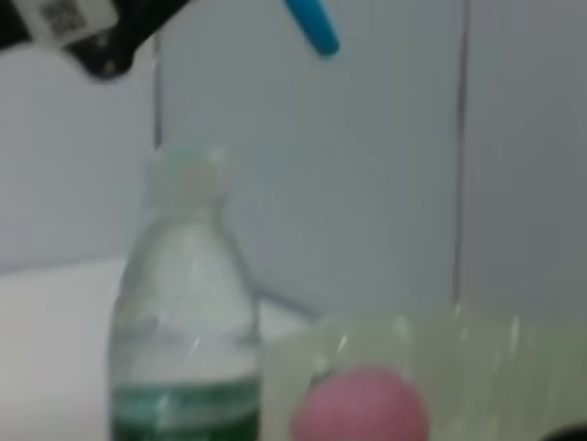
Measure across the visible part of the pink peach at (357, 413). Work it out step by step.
Actual span: about 5.9 cm
Edge pixels: (304, 399), (428, 433)
Span in pixels = sqrt((428 - 304)^2 + (433 - 399)^2) = 129 px
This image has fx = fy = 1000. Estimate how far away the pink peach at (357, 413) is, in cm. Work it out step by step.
Distance from the camera = focal length * actual span / span in pixels = 1000 * 5.9 / 129 = 45.7 cm
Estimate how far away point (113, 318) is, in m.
0.39
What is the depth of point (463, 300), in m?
0.62
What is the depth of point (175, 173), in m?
0.37
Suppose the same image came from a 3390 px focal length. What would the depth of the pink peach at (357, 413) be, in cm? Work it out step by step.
Distance from the camera = focal length * actual span / span in pixels = 3390 * 5.9 / 129 = 155.0 cm
